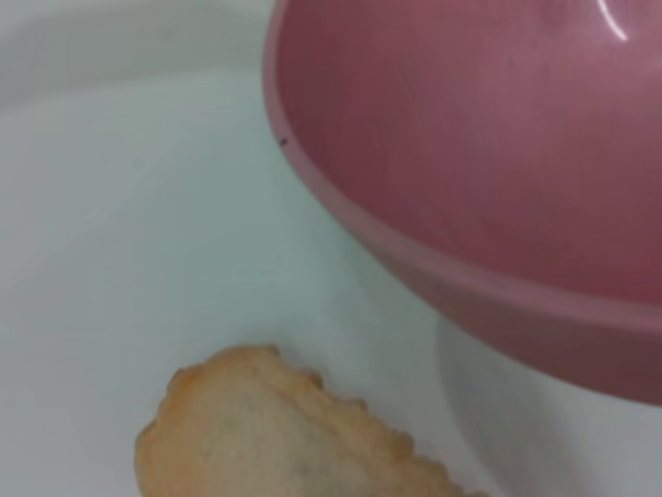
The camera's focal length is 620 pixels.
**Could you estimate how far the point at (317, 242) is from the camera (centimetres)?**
24.9

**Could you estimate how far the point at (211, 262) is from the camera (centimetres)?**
24.1

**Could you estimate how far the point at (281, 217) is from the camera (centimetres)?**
25.4

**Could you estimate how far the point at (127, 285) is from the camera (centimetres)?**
23.4

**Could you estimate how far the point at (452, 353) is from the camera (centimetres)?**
22.6

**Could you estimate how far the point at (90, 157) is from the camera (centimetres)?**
26.5

